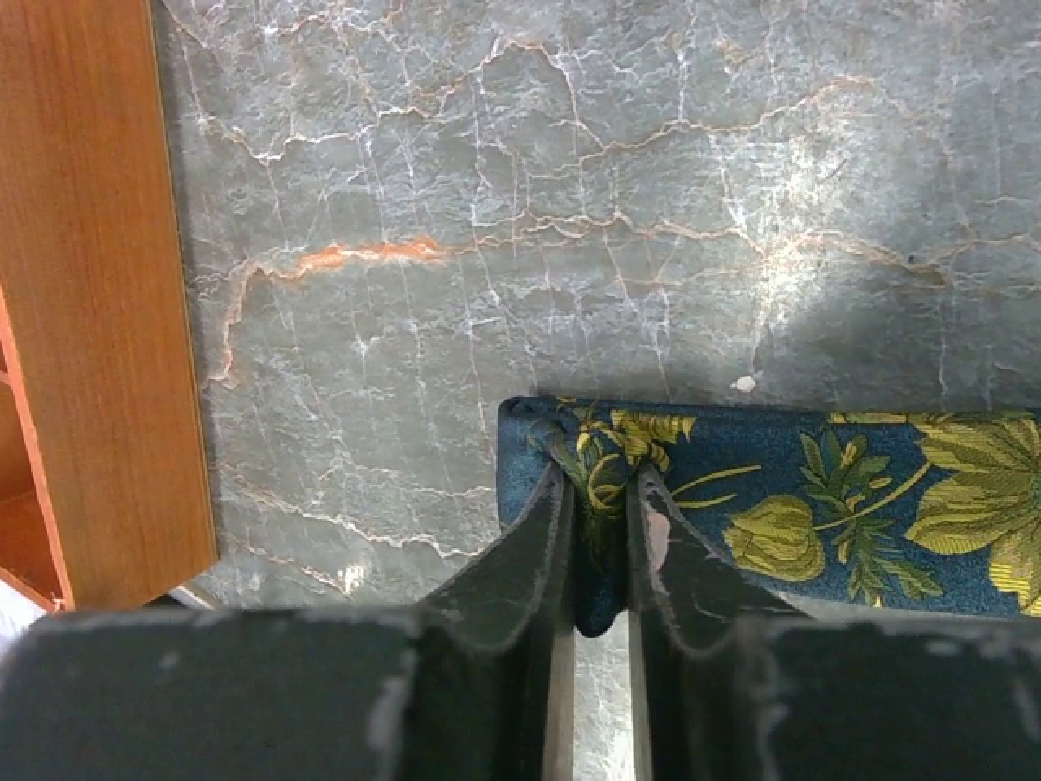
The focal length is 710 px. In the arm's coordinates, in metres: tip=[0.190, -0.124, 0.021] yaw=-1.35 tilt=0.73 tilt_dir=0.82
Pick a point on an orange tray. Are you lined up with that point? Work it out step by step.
Orange tray: pixel (75, 293)
Where the gripper would land, going straight down: (633, 456)
Error right in the image ≈ -0.158 m
Error up in the image ≈ 0.031 m
Image right, in the arm's axes = (cos(yaw), sin(yaw)) = (cos(-1.35), sin(-1.35)) = (0.219, -0.976)
Image up, in the arm's axes = (-sin(yaw), cos(yaw)) = (0.976, 0.219)
Move = error right × image right + error up × image up = -0.158 × (0.219, -0.976) + 0.031 × (0.976, 0.219) = (-0.004, 0.161) m
Goal = tip + move = (0.190, -0.124) + (-0.004, 0.161) = (0.186, 0.037) m
Length of the move = √((-0.004)² + 0.161²) = 0.161 m
Lined up (within 0.02 m)? 0.161 ≥ 0.02, so no
